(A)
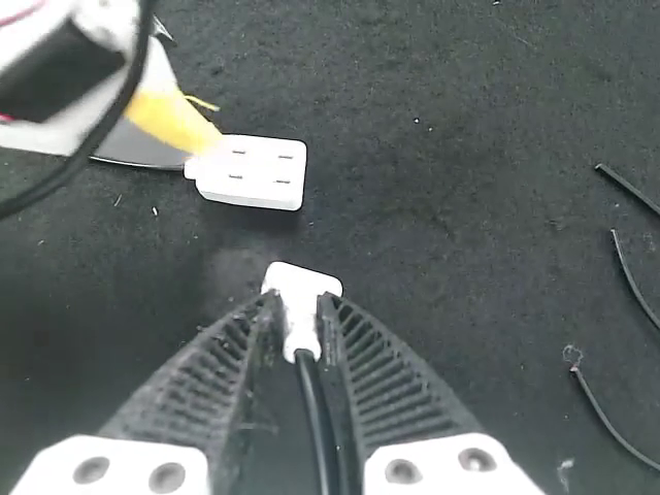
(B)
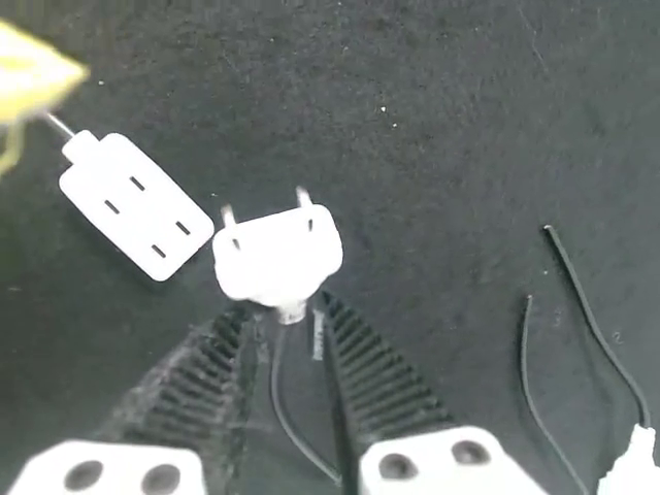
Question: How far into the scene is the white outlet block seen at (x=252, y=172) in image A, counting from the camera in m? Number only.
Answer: 0.211

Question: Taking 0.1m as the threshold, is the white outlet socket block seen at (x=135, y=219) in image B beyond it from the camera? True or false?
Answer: true

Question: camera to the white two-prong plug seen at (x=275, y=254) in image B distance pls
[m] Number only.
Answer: 0.097

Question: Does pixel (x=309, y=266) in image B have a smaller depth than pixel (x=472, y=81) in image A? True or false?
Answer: true

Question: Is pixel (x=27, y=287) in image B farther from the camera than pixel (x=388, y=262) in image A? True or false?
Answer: false

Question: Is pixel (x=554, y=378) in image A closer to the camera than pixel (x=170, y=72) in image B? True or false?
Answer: false

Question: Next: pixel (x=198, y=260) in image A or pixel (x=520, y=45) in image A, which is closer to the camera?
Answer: pixel (x=198, y=260) in image A

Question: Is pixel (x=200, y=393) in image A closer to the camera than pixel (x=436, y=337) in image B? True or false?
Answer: true

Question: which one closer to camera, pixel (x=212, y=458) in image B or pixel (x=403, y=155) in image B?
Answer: pixel (x=212, y=458) in image B

